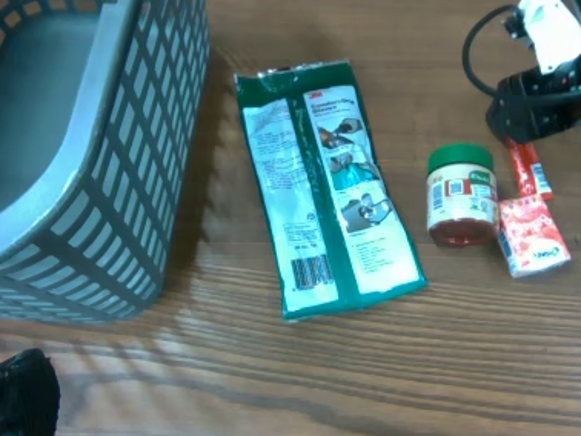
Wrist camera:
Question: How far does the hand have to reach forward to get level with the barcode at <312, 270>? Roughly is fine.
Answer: 32 centimeters

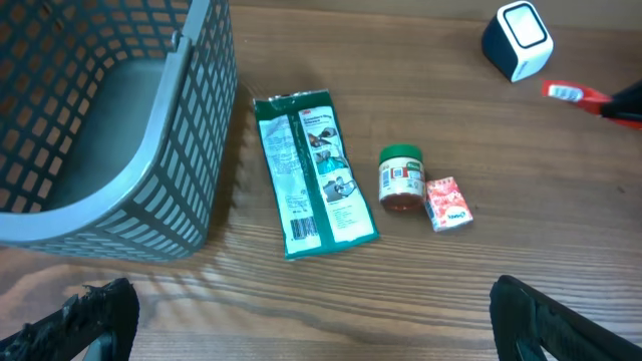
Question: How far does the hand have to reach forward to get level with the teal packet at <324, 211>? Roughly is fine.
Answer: 35 centimeters

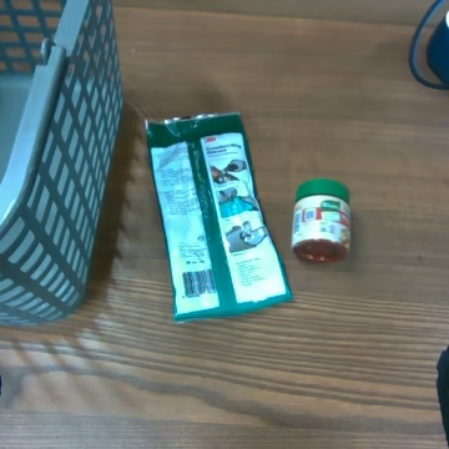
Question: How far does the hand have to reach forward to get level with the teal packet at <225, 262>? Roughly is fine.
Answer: 34 centimeters

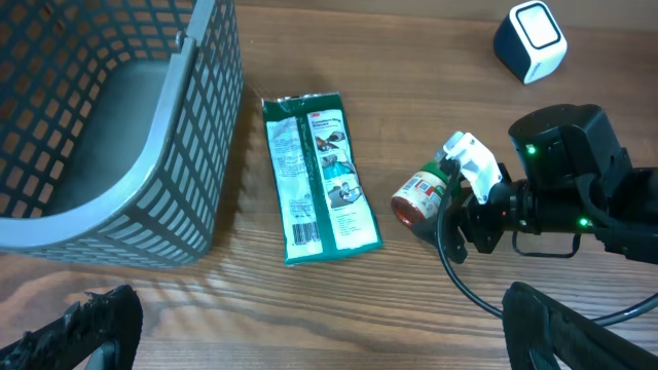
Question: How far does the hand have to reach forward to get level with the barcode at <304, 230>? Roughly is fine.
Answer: 33 centimeters

